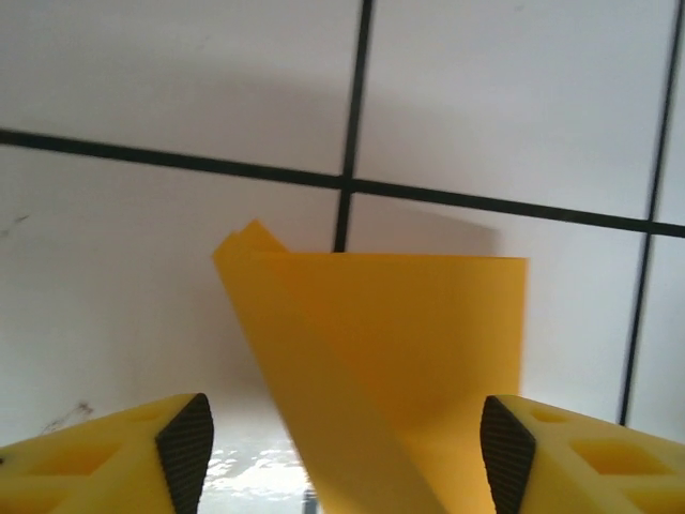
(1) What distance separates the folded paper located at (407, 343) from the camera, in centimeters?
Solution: approximately 12.0cm
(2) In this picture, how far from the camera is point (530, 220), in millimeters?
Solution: approximately 127mm
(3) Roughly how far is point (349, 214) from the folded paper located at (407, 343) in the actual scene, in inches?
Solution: approximately 1.6in
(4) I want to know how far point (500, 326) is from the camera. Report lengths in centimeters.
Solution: approximately 12.5cm
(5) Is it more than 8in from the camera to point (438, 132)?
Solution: no
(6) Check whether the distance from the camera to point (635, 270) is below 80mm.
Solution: no
